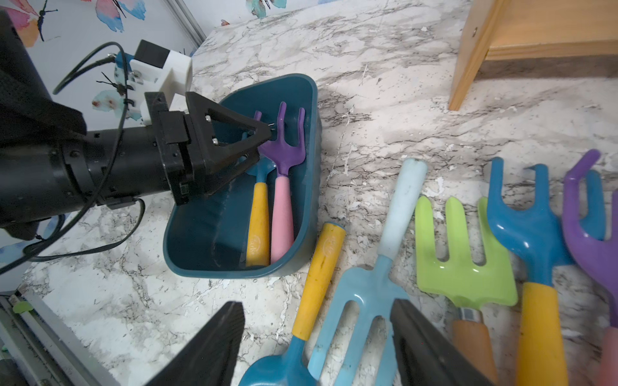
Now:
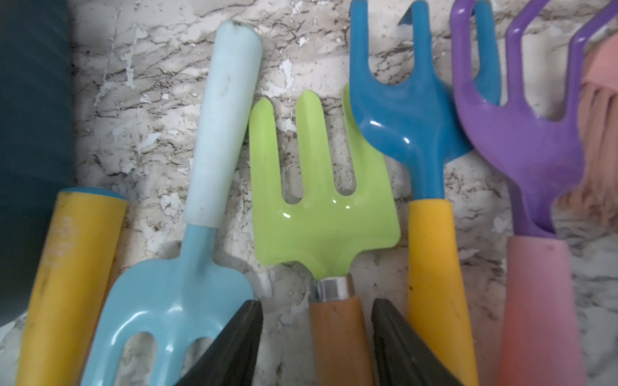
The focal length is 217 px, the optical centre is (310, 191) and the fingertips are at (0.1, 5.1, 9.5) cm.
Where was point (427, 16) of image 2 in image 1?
[547, 174]
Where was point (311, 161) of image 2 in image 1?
[455, 241]
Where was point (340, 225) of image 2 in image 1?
[473, 282]
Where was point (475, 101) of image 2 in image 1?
[579, 235]
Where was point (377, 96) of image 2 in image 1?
[506, 215]
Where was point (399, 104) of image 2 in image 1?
[521, 223]
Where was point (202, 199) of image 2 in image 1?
[390, 245]
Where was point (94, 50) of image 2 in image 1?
[328, 153]
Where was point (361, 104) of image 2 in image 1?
[494, 216]
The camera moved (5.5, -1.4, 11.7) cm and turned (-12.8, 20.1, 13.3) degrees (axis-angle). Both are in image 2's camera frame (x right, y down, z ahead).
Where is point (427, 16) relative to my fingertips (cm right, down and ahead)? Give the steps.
Same point in image 1: (547, 174)
Lens distortion: small, but non-square pixels can throw off triangulation
Depth: about 10.6 cm
Right of the camera: about 5.7 cm
Down from the camera: about -8.0 cm
Offset = (right, down, depth) - fingertips = (5.7, -8.0, 10.6) - (0.1, 5.1, 9.5) = (5.6, -13.1, 1.1) cm
If I closed now, would that point be between the fingertips? no
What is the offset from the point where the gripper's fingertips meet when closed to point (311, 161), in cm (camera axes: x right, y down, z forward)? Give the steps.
Same point in image 1: (455, 241)
Lens distortion: small
Corrected for the turn = (455, 241) rotated by (12.8, -20.1, -13.3) degrees = (363, 167)
Shift in x = 363 - 311 = 52 px
Pixels from centre = 363 - 310 = 53 px
Depth = (focal length * move right - pixels from centre * move ahead) / shift = (217 * 5.5 - 53 * 11.7) / 52 = (1193.5 - 620.1) / 52 = 573.4 / 52 = 11.0 cm
Right of the camera = (x - centre x) * depth / focal length = (311 - 310) * 11.0 / 217 = 0.1 cm
Down from the camera = (y - centre y) * depth / focal length = (161 - 191) * 11.0 / 217 = -1.5 cm
Offset = (right, down, depth) - fingertips = (0.1, -1.5, 11.0) - (0.1, 5.1, 9.5) = (0.0, -6.6, 1.5) cm
If I closed now, would that point be between the fingertips? no
